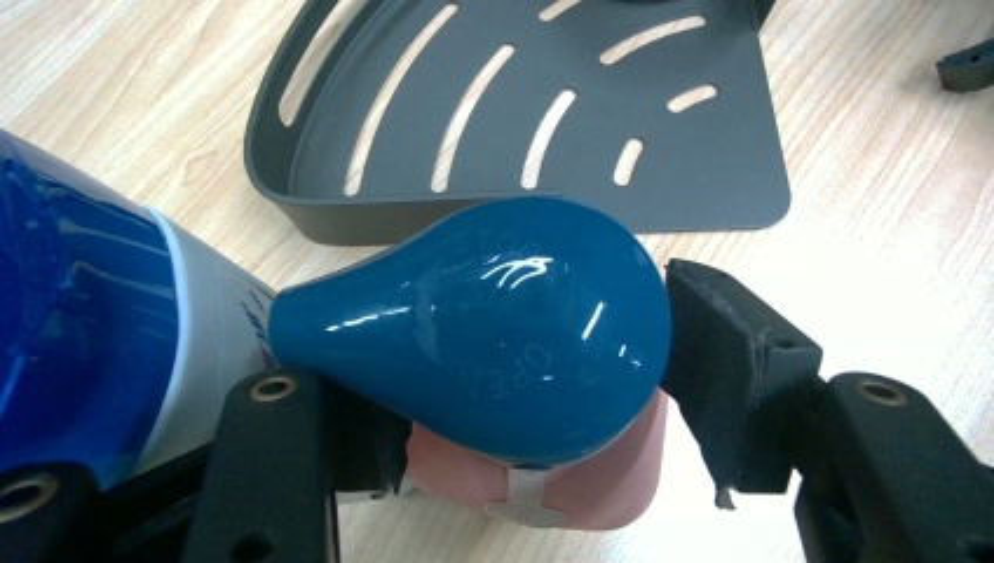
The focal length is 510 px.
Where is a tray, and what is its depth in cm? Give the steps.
Location: (481, 99)
Edges: (249, 121), (774, 121)
Size in the image = 774 − 249 = 525 px
Physical size ≈ 22.6 cm
Depth = focal length × physical size / size in the image = 510 × 22.6 / 525 = 22.0 cm
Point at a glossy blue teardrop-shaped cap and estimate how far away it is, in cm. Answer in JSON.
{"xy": [491, 329], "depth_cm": 6.4}
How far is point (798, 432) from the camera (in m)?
0.07
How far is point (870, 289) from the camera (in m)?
0.20
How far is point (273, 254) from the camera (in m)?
0.23
